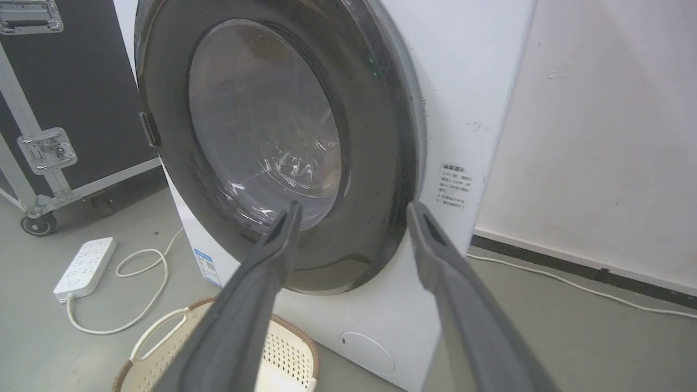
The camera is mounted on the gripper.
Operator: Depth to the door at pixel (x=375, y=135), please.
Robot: 248 millimetres
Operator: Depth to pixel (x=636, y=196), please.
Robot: 623 millimetres
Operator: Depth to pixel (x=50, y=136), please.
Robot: 794 millimetres
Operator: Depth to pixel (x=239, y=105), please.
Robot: 422 millimetres
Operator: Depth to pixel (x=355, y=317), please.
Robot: 466 millimetres
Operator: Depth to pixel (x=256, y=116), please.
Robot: 423 millimetres
